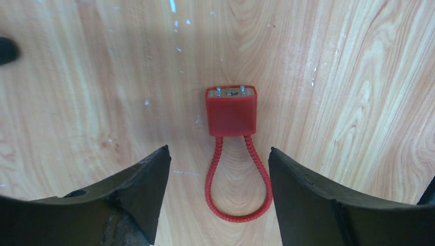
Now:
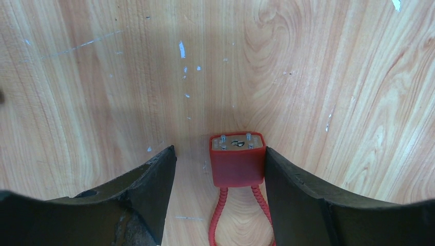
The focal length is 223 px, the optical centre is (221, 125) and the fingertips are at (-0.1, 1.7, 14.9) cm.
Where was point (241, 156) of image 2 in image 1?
[235, 104]
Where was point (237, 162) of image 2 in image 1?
[231, 110]
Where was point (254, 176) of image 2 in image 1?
[247, 126]
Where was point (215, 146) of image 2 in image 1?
[210, 95]
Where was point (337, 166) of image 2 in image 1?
[324, 123]
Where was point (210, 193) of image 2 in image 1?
[204, 148]
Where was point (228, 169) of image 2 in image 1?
[222, 118]
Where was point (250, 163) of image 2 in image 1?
[243, 112]
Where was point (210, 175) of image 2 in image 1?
[203, 129]
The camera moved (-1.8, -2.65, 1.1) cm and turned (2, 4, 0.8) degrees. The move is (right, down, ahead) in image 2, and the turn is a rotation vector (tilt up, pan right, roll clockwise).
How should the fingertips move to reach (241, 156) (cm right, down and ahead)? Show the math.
Same point in image 1: (235, 104)
Lens distortion: small
Without the rotation = (235, 104) rotated by (-2, -4, -0.8) degrees = (219, 112)
Parallax in y = 112 - 156 = -44 px
Pixels from centre = 112 - 125 = -13 px
Depth = (focal length * move down - pixels from centre * move ahead) / parallax = (223 * (-2.65) - (-13) * 1.1) / (-44) = (-590.95 - (-14.3)) / (-44) = -576.65 / (-44) = 13.1 cm
Right of the camera = (x - centre x) * depth / focal length = (241 - 221) * 13.1 / 223 = 1.2 cm
Down from the camera = (y - centre y) * depth / focal length = (156 - 125) * 13.1 / 223 = 1.8 cm
From the fingertips = (right, down, depth) - fingertips = (1.2, 1.8, 13.1) - (-0.1, 1.7, 14.9) = (1.3, 0.1, -1.8) cm
Between the fingers? maybe
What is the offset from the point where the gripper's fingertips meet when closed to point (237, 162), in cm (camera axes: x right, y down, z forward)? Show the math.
Same point in image 1: (231, 110)
Lens distortion: small
Without the rotation = (231, 110) rotated by (-2, -4, -0.8) degrees = (215, 118)
Parallax in y = 118 - 162 = -44 px
Pixels from centre = 118 - 125 = -7 px
Depth = (focal length * move down - pixels from centre * move ahead) / parallax = (223 * (-2.65) - (-7) * 1.1) / (-44) = (-590.95 - (-7.7)) / (-44) = -583.25 / (-44) = 13.3 cm
Right of the camera = (x - centre x) * depth / focal length = (237 - 221) * 13.3 / 223 = 1.0 cm
Down from the camera = (y - centre y) * depth / focal length = (162 - 125) * 13.3 / 223 = 2.2 cm
From the fingertips = (right, down, depth) - fingertips = (1.0, 2.2, 13.3) - (-0.1, 1.7, 14.9) = (1.1, 0.5, -1.6) cm
Between the fingers? maybe
